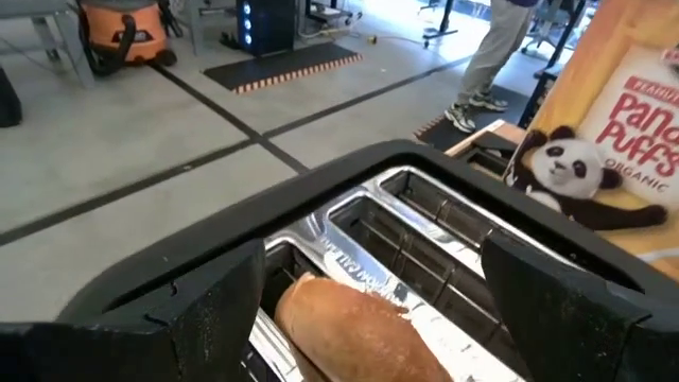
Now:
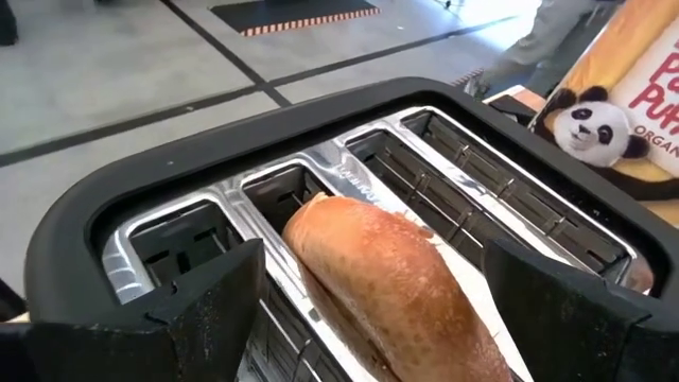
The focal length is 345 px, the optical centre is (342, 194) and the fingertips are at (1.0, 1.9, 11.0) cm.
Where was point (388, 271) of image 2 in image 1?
[368, 353]
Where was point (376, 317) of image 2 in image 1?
out of view
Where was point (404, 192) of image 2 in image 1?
[392, 251]
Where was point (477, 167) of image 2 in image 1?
[458, 219]
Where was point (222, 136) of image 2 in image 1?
[213, 224]
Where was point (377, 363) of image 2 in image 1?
out of view
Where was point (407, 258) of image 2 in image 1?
[385, 338]
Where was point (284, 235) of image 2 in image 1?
[277, 314]
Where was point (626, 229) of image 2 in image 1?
[604, 270]
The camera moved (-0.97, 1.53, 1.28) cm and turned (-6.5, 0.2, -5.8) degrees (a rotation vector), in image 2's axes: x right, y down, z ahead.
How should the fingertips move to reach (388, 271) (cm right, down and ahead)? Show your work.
Match in image 1: (368, 353)
Lens distortion: small
With the camera's turn undone = (368, 353) rotated by (6.5, -0.2, 5.8) degrees = (352, 309)
Disparity in y = 309 - 271 = 38 px
Pixels from centre = 309 - 194 = 115 px
Depth = (focal length * move down - pixels from centre * move ahead) / disparity = (345 * 1.53 - 115 * 1.28) / 38 = (527.85 - 147.2) / 38 = 380.65 / 38 = 10.0 cm
Right of the camera = (x - centre x) * depth / focal length = (388 - 342) * 10.0 / 345 = 1.3 cm
Down from the camera = (y - centre y) * depth / focal length = (271 - 194) * 10.0 / 345 = 2.2 cm
From the fingertips = (right, down, depth) - fingertips = (1.3, 2.2, 10.0) - (1.0, 1.9, 11.0) = (0.3, 0.3, -1.0) cm
Would closing now pinch that exact spot? yes
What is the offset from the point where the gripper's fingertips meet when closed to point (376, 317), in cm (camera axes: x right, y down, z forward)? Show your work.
Match in image 1: out of view, so can't triangulate
Estimated depth ~ 9.9 cm
Right of the camera = (x - centre x) * depth / focal length = (376 - 342) * 9.9 / 345 = 1.0 cm
Down from the camera = (y - centre y) * depth / focal length = (317 - 194) * 9.9 / 345 = 3.5 cm
From the fingertips = (right, down, depth) - fingertips = (1.0, 3.5, 9.9) - (1.0, 1.9, 11.0) = (0.0, 1.6, -1.1) cm
Would closing now pinch that exact spot? maybe
